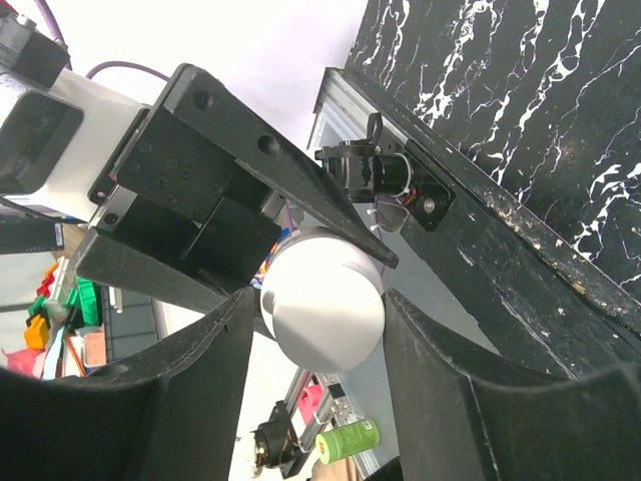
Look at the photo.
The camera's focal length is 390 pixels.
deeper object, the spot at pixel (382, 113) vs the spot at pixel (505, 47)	spot at pixel (382, 113)
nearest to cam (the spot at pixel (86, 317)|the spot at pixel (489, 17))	spot at pixel (489, 17)
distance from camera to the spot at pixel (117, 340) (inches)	93
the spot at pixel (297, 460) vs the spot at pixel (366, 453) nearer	spot at pixel (366, 453)
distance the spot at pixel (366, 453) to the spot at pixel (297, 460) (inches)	12
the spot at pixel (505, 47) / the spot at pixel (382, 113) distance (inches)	9
